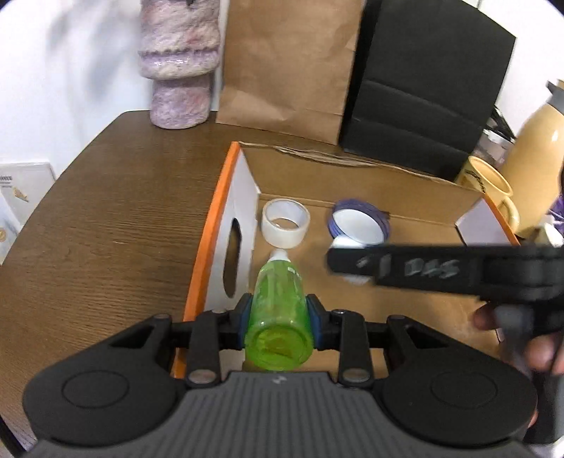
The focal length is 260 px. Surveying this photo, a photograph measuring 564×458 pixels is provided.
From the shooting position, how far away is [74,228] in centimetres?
22.9

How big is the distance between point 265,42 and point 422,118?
0.896 feet

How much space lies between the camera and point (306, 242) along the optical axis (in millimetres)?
260

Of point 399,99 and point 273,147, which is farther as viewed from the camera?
point 399,99

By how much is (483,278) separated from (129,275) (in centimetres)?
25.0

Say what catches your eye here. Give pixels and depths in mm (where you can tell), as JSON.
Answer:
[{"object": "green translucent spray bottle", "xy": [280, 313]}, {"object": "open cardboard box", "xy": [405, 200], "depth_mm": 296}]

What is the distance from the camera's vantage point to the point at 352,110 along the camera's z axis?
1.180 feet

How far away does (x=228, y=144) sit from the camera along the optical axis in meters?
0.371

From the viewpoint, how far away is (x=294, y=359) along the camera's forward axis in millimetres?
112

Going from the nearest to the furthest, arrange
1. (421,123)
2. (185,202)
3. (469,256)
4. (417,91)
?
(469,256), (185,202), (417,91), (421,123)

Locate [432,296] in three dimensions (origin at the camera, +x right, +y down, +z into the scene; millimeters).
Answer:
(158, 65, 237)

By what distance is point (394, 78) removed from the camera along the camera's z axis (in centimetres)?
31.1

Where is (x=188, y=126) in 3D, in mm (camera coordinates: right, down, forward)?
(-152, -177, 386)

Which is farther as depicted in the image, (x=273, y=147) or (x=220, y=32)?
(x=220, y=32)

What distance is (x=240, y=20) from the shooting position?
307 millimetres

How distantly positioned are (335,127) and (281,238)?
25.1 cm

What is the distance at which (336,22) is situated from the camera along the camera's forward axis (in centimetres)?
28.9

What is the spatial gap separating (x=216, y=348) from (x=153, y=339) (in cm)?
2.3
